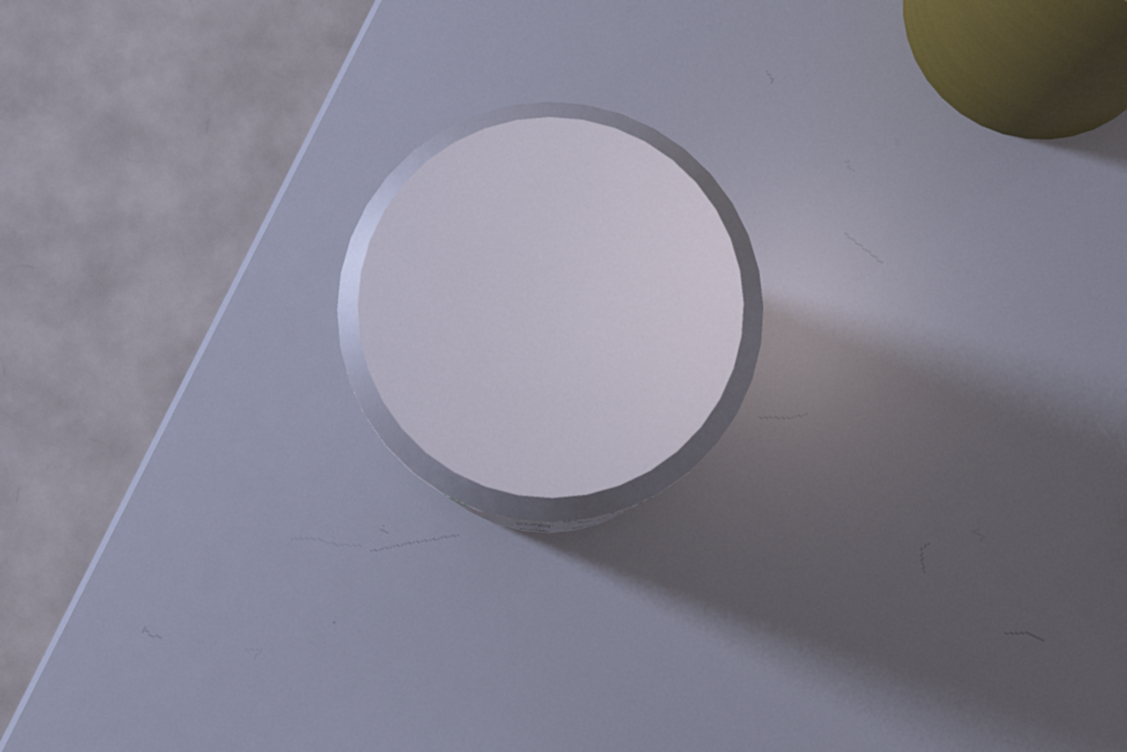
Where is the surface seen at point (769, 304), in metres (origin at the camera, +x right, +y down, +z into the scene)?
(0.051, -0.018, 0.363)

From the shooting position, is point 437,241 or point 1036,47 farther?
point 1036,47

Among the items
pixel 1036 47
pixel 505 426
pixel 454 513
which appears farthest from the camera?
pixel 454 513

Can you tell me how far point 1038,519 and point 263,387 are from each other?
19.2 centimetres

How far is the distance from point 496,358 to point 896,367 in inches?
5.75

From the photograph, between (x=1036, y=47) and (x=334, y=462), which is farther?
(x=334, y=462)

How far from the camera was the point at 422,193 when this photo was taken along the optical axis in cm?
25.3

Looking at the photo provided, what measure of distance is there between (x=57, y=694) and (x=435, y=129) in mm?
164

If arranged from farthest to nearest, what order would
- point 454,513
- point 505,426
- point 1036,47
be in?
1. point 454,513
2. point 1036,47
3. point 505,426

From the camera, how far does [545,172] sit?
25.3 centimetres

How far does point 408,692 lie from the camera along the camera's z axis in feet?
1.15

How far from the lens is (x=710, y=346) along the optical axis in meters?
0.25

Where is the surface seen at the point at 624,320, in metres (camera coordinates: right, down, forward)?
(0.010, -0.010, 0.250)

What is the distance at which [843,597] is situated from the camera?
35.4 centimetres

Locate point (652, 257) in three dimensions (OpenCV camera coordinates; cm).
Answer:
(1.5, -2.0, 25.2)

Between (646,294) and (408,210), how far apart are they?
4.4 centimetres

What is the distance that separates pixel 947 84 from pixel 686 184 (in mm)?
137

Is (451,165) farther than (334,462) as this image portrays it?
No

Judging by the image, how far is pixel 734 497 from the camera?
357 millimetres

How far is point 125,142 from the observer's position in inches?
49.78

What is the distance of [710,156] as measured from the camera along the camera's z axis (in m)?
0.37

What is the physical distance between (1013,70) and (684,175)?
0.392ft

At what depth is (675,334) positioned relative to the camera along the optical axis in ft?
0.82
